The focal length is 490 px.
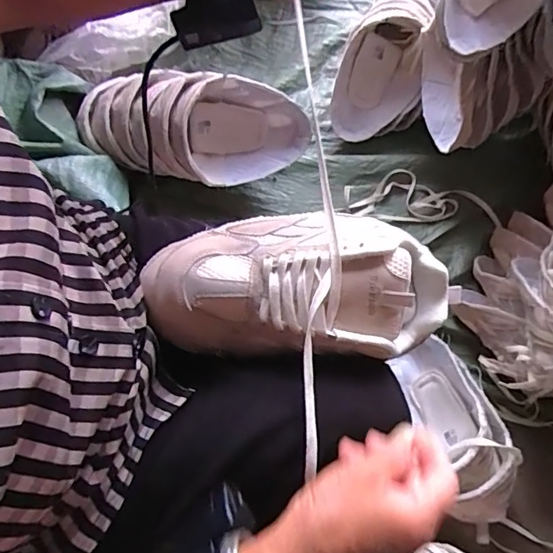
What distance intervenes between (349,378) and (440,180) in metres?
0.640

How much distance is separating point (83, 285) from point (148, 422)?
138mm

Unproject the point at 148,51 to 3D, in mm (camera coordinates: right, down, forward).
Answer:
(-233, -409, 898)

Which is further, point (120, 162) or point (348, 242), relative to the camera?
point (120, 162)

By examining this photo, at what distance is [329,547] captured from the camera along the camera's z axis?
0.923 feet

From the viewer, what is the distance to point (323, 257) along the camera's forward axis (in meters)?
0.393

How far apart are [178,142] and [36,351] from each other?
57.4 cm

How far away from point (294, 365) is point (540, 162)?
74.0 centimetres

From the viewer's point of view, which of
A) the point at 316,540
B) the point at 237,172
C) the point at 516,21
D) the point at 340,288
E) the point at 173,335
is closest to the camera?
the point at 316,540

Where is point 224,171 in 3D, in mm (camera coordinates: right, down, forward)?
(-87, -176, 828)

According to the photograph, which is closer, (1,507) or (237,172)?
(1,507)

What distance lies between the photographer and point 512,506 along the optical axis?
78.8cm

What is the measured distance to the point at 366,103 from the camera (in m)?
0.936

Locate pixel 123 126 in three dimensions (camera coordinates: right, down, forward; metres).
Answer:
(-0.247, -0.241, 0.796)

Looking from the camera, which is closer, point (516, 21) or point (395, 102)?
point (516, 21)

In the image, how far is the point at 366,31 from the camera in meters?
0.910

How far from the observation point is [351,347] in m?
0.399

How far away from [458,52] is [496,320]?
15.56 inches

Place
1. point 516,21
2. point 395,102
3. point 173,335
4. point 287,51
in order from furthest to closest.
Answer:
point 287,51 → point 395,102 → point 516,21 → point 173,335

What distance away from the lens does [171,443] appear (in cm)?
38.7

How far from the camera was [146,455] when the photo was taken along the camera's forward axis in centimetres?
38.4

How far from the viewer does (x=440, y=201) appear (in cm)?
91.9

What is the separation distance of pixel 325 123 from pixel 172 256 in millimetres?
634
